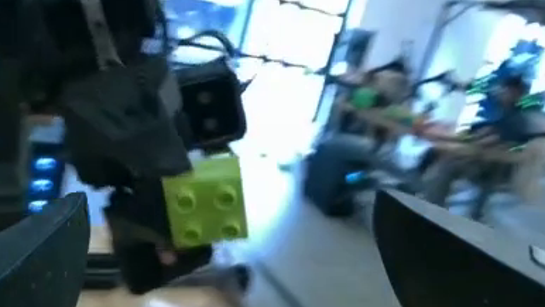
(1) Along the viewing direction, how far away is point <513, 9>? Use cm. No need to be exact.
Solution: 490 centimetres
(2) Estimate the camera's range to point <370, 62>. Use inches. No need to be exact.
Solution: 203 inches
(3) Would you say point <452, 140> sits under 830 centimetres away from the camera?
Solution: yes
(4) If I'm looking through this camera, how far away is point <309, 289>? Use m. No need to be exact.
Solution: 2.73 metres
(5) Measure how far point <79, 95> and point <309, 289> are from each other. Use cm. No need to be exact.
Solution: 266 centimetres
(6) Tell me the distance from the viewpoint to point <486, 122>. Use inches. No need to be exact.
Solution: 159 inches
